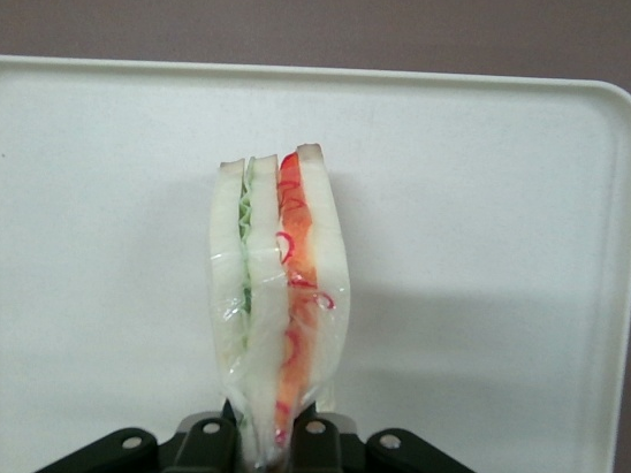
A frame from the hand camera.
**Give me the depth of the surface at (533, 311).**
Around 25.3 cm

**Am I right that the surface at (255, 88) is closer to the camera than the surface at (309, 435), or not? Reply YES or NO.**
NO

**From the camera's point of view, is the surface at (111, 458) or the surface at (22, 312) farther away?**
The surface at (22, 312)

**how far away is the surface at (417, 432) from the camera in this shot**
Around 25.8 cm

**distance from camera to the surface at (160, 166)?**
Around 24.9 cm

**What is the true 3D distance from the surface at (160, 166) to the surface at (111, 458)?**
Around 17.8 cm

